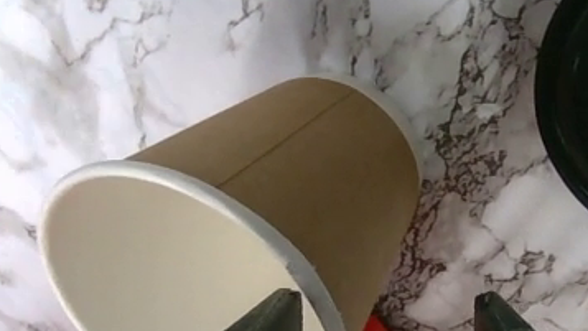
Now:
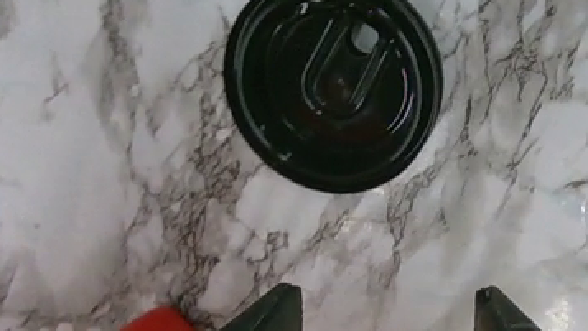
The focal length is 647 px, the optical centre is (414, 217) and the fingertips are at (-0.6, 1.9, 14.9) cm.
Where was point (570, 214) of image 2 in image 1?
out of view
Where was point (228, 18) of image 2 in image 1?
out of view
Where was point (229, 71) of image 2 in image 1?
[554, 52]
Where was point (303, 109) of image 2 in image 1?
out of view
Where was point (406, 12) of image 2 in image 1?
out of view
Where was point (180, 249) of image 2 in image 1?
[396, 246]
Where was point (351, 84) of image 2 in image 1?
out of view
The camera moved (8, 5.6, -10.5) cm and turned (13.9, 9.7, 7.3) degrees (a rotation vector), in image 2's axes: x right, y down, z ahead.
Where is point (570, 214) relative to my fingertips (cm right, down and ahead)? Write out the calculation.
Same point in image 1: out of view, so can't triangulate
Depth ≈ 30.0 cm
Right of the camera = (x - centre x) · depth / focal length = (570 - 414) · 30.0 / 647 = 7.2 cm
Down from the camera = (y - centre y) · depth / focal length = (214 - 217) · 30.0 / 647 = -0.1 cm
Offset = (right, down, depth) - fingertips = (7.2, -0.1, 30.0) - (-0.6, 1.9, 14.9) = (7.8, -2.0, 15.1) cm
Would the fingertips close on that exact spot? no
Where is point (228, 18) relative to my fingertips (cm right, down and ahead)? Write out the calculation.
Same point in image 1: out of view, so can't triangulate
Depth ≈ 29.1 cm
Right of the camera = (x - centre x) · depth / focal length = (228 - 414) · 29.1 / 647 = -8.4 cm
Down from the camera = (y - centre y) · depth / focal length = (18 - 217) · 29.1 / 647 = -9.0 cm
Offset = (right, down, depth) - fingertips = (-8.4, -9.0, 29.1) - (-0.6, 1.9, 14.9) = (-7.8, -10.9, 14.2) cm
Would the fingertips close on that exact spot? no
